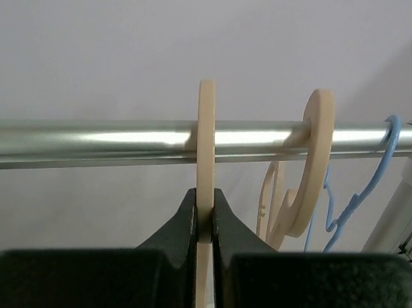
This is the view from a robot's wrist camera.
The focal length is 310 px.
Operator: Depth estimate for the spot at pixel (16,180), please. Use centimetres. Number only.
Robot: 36.9
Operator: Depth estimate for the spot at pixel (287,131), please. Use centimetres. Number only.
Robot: 14.3
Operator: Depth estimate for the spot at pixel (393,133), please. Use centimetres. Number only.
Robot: 15.8
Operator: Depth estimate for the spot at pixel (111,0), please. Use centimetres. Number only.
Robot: 29.7
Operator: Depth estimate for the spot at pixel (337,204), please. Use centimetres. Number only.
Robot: 62.0
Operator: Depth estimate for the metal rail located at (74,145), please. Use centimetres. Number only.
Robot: 11.8
